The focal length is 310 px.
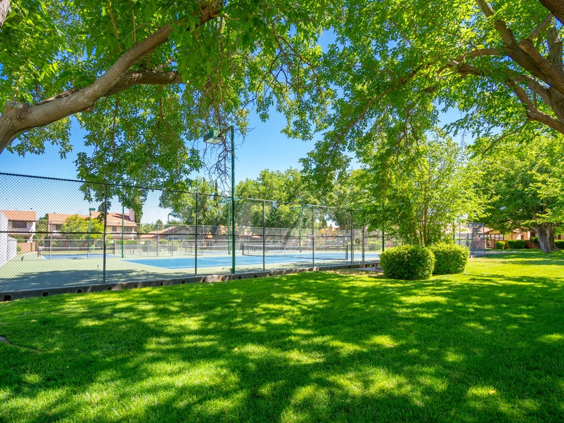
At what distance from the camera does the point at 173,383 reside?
287 cm

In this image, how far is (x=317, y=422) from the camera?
2304 mm

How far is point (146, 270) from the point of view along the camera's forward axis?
12.7m

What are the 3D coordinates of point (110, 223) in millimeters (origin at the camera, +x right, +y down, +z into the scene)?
(-9216, 626, 16358)

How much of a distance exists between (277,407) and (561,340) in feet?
13.3

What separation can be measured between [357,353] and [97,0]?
5.27m

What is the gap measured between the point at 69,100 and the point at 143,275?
803 cm

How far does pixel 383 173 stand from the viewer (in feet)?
37.0

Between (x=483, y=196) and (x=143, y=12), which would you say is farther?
(x=483, y=196)

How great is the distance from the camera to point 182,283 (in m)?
9.52

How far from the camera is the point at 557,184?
56.8 feet

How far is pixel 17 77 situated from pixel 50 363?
268 inches

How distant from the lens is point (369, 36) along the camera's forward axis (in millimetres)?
9268

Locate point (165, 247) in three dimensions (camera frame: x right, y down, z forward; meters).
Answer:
(-7.38, 2.29, 19.30)

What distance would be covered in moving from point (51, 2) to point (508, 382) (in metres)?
12.7

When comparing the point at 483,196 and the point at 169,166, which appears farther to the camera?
the point at 483,196

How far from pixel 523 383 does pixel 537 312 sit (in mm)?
3666

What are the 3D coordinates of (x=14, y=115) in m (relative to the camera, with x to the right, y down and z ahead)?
(-3.27, -1.17, 3.70)

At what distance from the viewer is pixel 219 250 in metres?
20.2

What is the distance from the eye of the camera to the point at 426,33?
24.2 feet

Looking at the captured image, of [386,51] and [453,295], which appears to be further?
[386,51]

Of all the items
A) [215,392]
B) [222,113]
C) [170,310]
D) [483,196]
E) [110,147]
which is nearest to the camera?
[215,392]

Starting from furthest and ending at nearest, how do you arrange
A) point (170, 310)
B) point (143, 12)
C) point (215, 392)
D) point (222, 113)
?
point (222, 113), point (170, 310), point (143, 12), point (215, 392)
